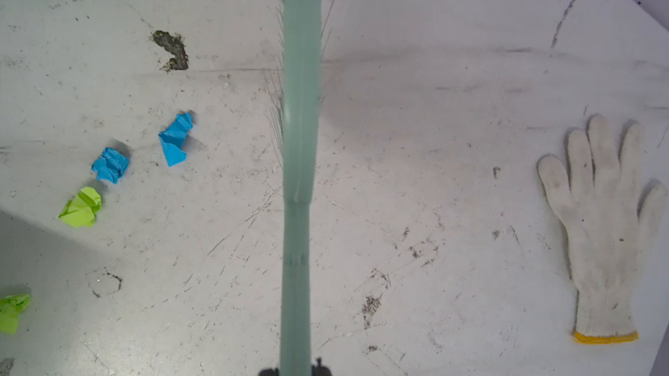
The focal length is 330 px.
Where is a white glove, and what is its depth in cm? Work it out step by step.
Location: (612, 233)
Edges: (589, 122), (636, 338)
Span in the image = √((636 - 589)² + (338 - 122)²) = 221 px
True span ≈ 21.4 cm
Distance = focal length · true span / span in the image = 330 · 21.4 / 221 = 32.0 cm
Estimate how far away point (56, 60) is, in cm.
23.3
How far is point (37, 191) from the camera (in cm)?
23.3
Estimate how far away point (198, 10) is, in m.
0.25
